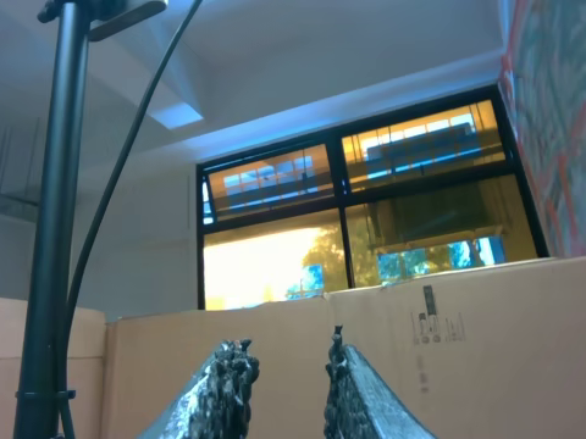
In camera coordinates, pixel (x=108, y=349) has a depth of 125 cm.
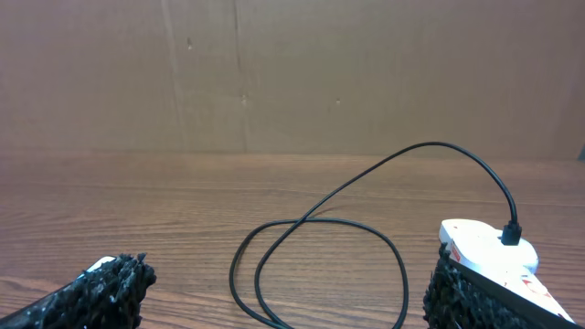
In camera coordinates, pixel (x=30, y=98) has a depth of 67 cm.
